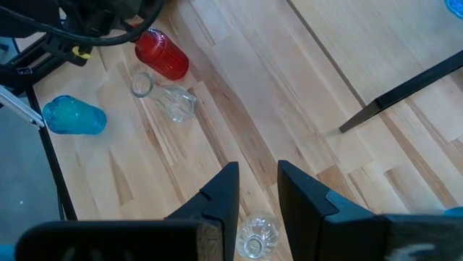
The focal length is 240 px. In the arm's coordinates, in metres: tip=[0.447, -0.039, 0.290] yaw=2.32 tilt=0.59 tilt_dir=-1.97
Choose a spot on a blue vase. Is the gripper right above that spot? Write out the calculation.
Blue vase: pixel (73, 117)
Going straight down, the gripper lands at: (289, 172)
Gap right in the image ≈ -0.366 m
Gap up in the image ≈ 0.094 m
Image right, in the arm's axes = (cos(yaw), sin(yaw)) = (cos(2.32), sin(2.32)) = (-0.681, 0.732)
Image up, in the arm's axes = (-sin(yaw), cos(yaw)) = (-0.732, -0.681)
Move = gap right × image right + gap up × image up = -0.366 × (-0.681, 0.732) + 0.094 × (-0.732, -0.681) = (0.180, -0.332) m
New position = tip + move = (0.447, -0.039) + (0.180, -0.332) = (0.627, -0.371) m
Distance to move = √(0.180² + (-0.332)²) = 0.378 m
Lined up (within 0.02 m)? 0.378 ≥ 0.02, so no
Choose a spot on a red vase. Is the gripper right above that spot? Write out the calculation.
Red vase: pixel (158, 53)
Going straight down, the gripper lands at: (289, 172)
Gap right in the image ≈ -0.188 m
Gap up in the image ≈ 0.181 m
Image right, in the arm's axes = (cos(yaw), sin(yaw)) = (cos(2.32), sin(2.32)) = (-0.681, 0.732)
Image up, in the arm's axes = (-sin(yaw), cos(yaw)) = (-0.732, -0.681)
Move = gap right × image right + gap up × image up = -0.188 × (-0.681, 0.732) + 0.181 × (-0.732, -0.681) = (-0.004, -0.261) m
New position = tip + move = (0.447, -0.039) + (-0.004, -0.261) = (0.443, -0.300) m
Distance to move = √((-0.004)² + (-0.261)²) = 0.261 m
Lined up (within 0.02 m)? 0.261 ≥ 0.02, so no
